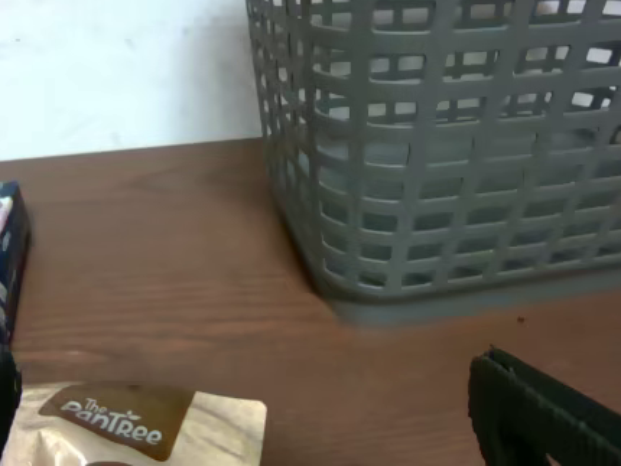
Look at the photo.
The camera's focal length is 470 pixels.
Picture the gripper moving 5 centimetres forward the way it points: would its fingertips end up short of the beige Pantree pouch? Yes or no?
yes
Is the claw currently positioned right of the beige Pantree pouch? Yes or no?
yes
